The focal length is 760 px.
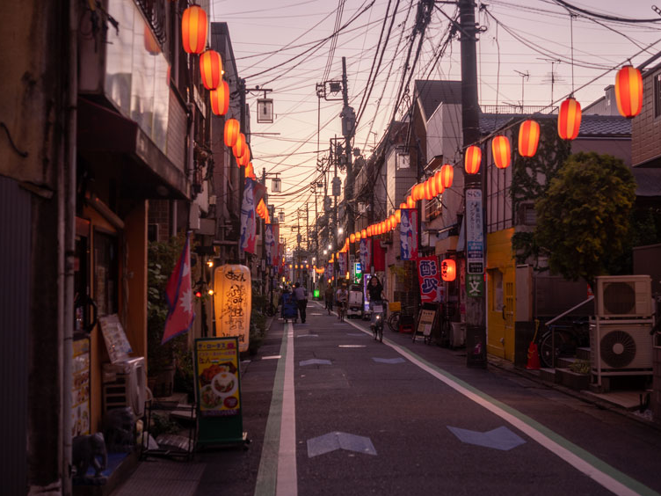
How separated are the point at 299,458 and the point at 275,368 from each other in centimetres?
1018

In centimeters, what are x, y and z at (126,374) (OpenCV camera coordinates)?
(-265, 164, 990)

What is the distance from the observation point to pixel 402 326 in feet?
117

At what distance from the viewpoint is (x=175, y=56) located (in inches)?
617

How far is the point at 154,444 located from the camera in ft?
32.2

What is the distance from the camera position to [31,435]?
645cm

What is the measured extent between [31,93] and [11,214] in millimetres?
1043

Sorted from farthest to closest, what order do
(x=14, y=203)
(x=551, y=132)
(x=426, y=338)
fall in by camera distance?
(x=426, y=338) > (x=551, y=132) > (x=14, y=203)

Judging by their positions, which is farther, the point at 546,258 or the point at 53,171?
the point at 546,258

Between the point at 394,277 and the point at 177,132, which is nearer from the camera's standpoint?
the point at 177,132

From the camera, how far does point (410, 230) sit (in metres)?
36.0

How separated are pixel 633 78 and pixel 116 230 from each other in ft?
27.8

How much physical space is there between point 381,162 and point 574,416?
21.9 metres

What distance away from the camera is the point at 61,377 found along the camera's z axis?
661 centimetres

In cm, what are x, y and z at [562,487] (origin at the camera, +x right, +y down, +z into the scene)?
(238, 246, 783)

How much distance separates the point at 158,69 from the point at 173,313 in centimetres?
340

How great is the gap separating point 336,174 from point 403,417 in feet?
160

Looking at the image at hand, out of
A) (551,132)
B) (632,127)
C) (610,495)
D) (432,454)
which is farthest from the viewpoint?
(551,132)

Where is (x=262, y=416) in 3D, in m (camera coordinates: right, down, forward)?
(-1.13, 2.79, 12.64)

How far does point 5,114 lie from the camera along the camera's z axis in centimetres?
638

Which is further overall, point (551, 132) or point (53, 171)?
point (551, 132)

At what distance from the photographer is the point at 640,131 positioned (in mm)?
18726

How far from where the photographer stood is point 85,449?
7.53 meters
